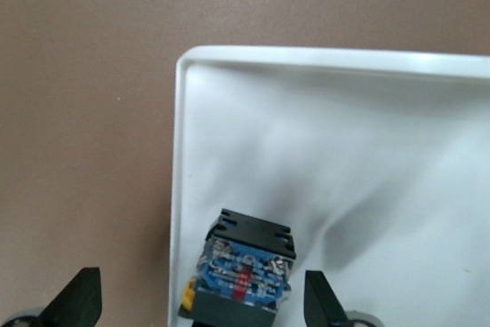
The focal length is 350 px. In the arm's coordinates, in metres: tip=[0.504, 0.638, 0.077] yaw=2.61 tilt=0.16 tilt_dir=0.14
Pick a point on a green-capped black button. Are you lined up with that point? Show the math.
Green-capped black button: pixel (241, 275)
Where the gripper would land: (205, 278)
Error right in the image ≈ 0.018 m
Error up in the image ≈ 0.013 m
Image right, in the arm's axes = (cos(yaw), sin(yaw)) = (cos(2.61), sin(2.61)) = (-0.862, 0.507)
Image up, in the arm's axes = (-sin(yaw), cos(yaw)) = (-0.507, -0.862)
Move = error right * image right + error up * image up = 0.018 * (-0.862, 0.507) + 0.013 * (-0.507, -0.862) = (-0.022, -0.002) m
New position = tip + move = (0.504, 0.638) + (-0.022, -0.002) = (0.482, 0.636) m
Distance to move = sqrt((-0.022)^2 + (-0.002)^2) = 0.022 m
Lined up (within 0.02 m)? 0.022 >= 0.02, so no
